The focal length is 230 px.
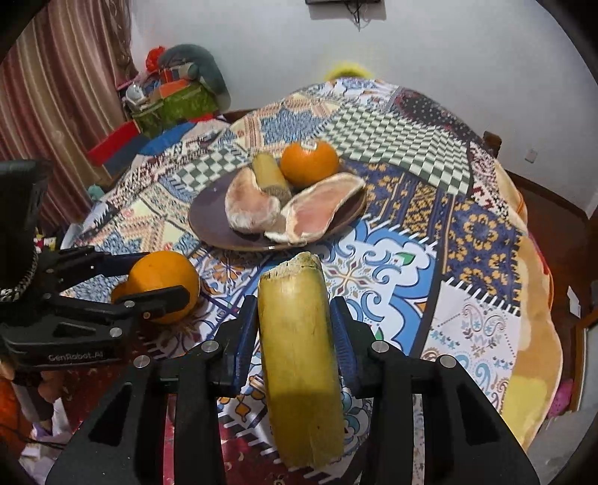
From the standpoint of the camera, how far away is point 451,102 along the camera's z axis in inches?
34.06

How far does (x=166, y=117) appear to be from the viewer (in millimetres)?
1185

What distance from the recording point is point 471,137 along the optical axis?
32.5 cm

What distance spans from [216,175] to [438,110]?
1.559ft

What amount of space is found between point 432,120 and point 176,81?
1.550m

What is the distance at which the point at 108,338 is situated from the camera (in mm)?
78

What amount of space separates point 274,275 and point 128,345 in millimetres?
85

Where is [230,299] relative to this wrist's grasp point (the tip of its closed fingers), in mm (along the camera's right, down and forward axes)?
(-50, 5, 48)

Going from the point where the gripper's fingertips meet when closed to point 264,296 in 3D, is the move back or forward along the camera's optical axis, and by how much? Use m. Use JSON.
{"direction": "back", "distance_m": 0.022}

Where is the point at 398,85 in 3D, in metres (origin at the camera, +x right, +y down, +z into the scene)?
(0.590, -0.898, 0.946)

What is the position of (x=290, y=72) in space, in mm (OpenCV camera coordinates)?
(-8, -1072, 1126)

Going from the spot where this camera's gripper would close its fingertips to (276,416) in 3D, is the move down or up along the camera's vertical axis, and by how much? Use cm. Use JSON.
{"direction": "down", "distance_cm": 3.9}

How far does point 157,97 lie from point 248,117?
125.2 cm

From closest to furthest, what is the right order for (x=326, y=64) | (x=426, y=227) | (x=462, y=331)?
(x=462, y=331)
(x=426, y=227)
(x=326, y=64)

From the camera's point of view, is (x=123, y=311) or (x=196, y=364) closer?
(x=196, y=364)

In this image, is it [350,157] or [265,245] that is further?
[350,157]

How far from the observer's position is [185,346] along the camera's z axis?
155mm

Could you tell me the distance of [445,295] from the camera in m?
0.149

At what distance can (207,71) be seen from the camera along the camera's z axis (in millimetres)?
1144

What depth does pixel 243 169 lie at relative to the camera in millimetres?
238

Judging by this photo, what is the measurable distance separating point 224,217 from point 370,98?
0.408 meters

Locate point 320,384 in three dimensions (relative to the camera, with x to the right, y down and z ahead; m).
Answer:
(0.012, 0.059, 0.087)

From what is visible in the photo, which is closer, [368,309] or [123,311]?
[123,311]

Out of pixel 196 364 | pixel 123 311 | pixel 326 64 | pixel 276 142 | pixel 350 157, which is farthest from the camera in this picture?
pixel 326 64

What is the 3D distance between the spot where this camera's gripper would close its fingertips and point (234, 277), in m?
0.082

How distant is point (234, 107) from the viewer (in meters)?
1.459

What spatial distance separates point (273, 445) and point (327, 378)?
66 millimetres
